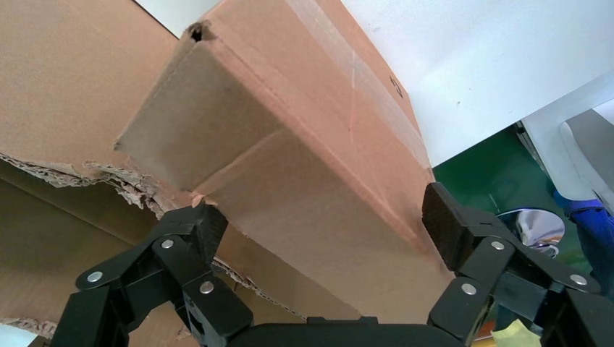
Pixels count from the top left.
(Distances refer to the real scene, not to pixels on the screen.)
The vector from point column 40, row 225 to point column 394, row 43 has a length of 49.4 centimeters.
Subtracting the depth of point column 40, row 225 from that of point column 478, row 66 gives -7.1 centimeters.
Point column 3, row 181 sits 40.9 centimeters from the camera.
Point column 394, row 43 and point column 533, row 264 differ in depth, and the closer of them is point column 533, row 264.
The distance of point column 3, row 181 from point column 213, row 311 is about 49.8 centimeters.
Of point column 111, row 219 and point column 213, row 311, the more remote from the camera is point column 111, row 219.
